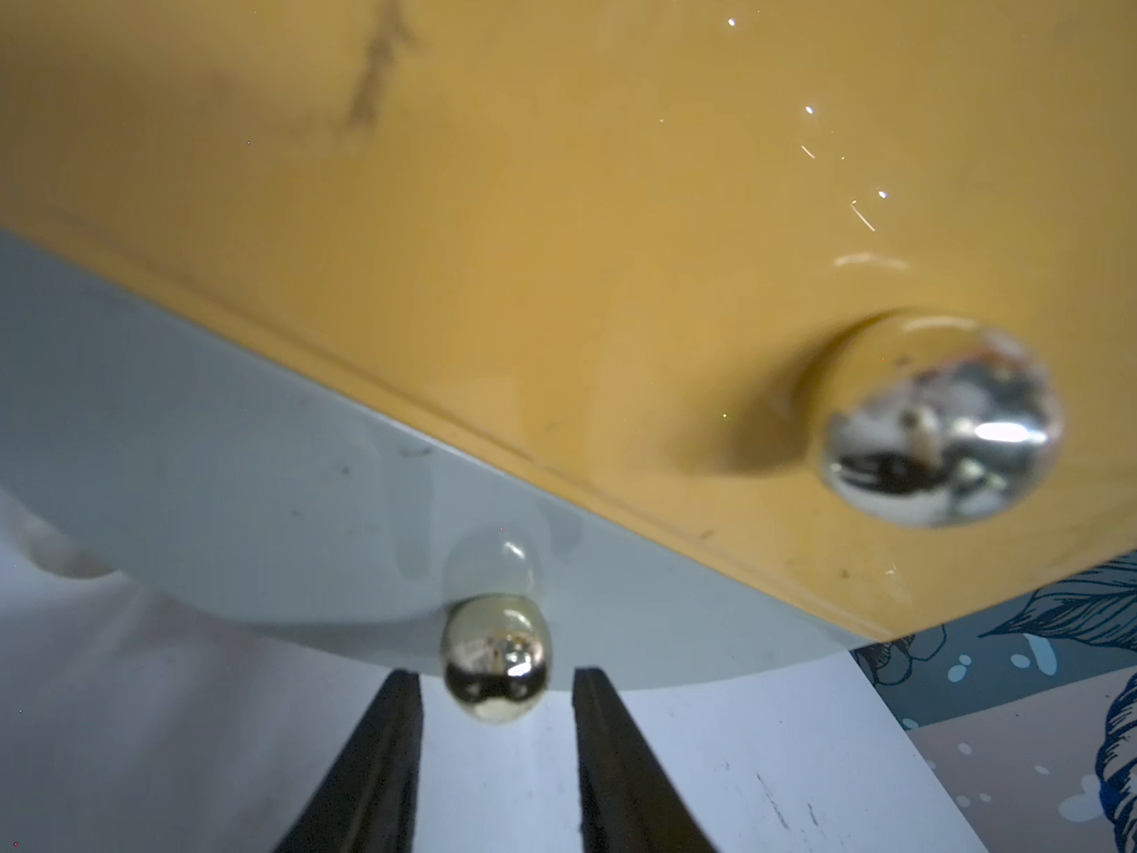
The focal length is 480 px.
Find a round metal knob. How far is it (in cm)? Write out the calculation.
Pixel: (497, 644)
Edge pixels: (442, 658), (551, 658)
Apparent size = 551 − 442 = 109 px
Actual size ≈ 2.0 cm
Depth = focal length × actual size / apparent size = 480 × 2.0 / 109 = 8.8 cm
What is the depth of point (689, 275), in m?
0.05
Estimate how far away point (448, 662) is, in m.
0.09
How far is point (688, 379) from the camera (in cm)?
5.6
